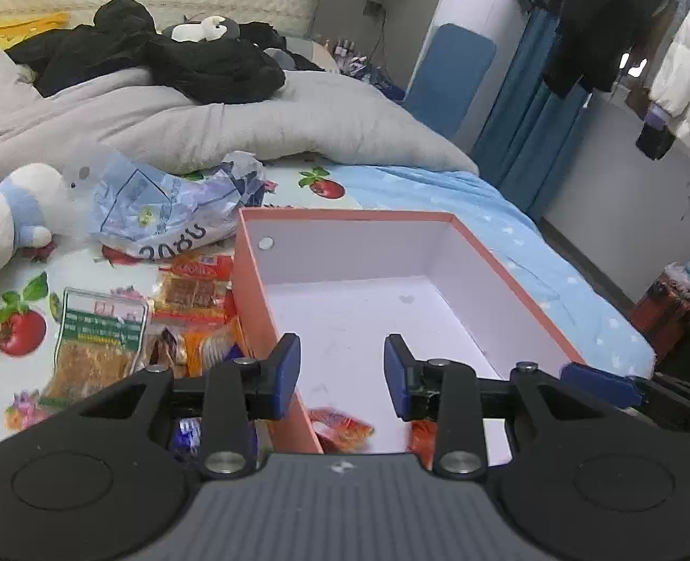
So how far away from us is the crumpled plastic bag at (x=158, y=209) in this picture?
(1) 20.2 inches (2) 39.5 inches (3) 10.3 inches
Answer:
1
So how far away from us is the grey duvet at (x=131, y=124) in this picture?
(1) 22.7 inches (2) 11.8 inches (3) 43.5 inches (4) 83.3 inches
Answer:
1
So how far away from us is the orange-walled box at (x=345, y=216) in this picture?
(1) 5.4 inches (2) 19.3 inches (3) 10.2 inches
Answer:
2
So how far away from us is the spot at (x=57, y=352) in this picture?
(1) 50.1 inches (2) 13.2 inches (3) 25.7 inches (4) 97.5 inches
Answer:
2
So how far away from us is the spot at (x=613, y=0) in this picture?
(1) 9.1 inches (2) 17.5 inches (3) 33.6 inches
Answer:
3
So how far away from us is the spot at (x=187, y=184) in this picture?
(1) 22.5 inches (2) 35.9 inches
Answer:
1
